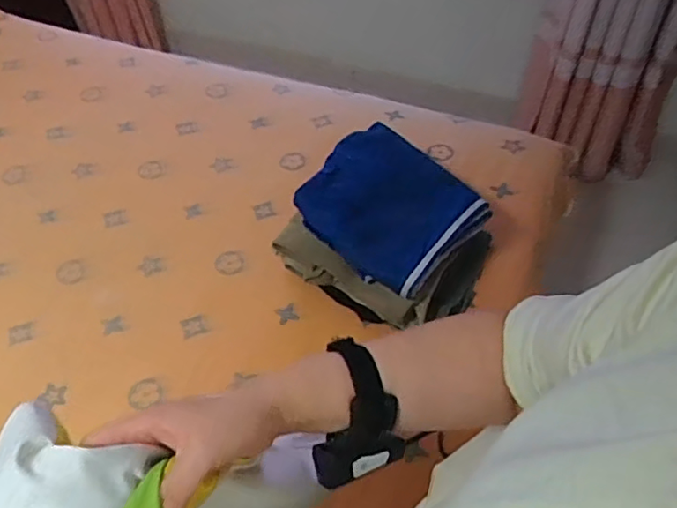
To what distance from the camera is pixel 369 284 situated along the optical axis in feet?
3.121

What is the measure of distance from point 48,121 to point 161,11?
39.41 inches

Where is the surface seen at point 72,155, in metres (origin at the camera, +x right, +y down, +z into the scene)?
(-0.598, -0.221, 1.322)

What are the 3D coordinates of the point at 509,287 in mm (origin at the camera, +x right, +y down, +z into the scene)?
(322, 64, 1104)

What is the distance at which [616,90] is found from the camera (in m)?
1.559

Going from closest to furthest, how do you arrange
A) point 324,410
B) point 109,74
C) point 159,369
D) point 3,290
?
point 324,410, point 159,369, point 3,290, point 109,74

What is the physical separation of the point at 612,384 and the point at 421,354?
0.548ft

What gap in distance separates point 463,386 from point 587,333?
4.96 inches

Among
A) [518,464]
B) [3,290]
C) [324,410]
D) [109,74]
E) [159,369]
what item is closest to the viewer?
[518,464]

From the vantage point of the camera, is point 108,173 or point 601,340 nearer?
point 601,340

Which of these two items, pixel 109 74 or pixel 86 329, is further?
pixel 109 74

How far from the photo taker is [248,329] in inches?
41.45

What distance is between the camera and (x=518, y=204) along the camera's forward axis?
3.865 ft

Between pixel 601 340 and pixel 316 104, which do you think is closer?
pixel 601 340

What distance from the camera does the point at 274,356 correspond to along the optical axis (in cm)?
101.7

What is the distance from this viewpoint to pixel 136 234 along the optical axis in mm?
1189

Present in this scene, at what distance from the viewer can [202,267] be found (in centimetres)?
113.3

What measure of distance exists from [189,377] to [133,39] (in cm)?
164.7

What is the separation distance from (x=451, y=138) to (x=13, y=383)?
96.7 cm

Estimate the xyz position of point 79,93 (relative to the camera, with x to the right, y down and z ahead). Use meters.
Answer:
(-0.636, -0.393, 1.443)

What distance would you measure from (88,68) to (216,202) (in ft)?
1.968

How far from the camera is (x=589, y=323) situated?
1.102 feet

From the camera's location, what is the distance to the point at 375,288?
0.947 meters
